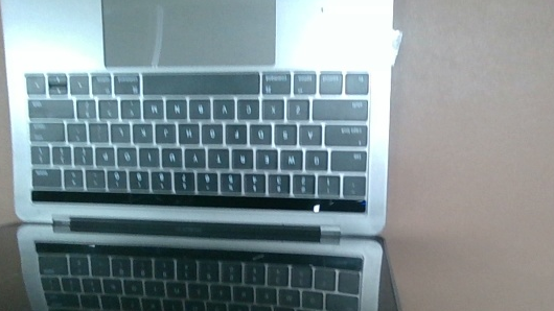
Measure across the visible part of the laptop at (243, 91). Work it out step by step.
Actual size ≈ 30.0 cm
Opposite edges: (8, 91), (389, 91)
Size in pixels = 389 - 8 = 381 px
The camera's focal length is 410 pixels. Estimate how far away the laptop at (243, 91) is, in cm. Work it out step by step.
Distance = focal length * actual size / size in pixels = 410 * 30.0 / 381 = 32.3 cm
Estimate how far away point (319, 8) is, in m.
0.284
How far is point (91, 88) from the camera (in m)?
0.312
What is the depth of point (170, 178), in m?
0.313
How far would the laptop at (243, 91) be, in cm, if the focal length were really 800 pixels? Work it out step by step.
Distance = focal length * actual size / size in pixels = 800 * 30.0 / 381 = 63.0 cm
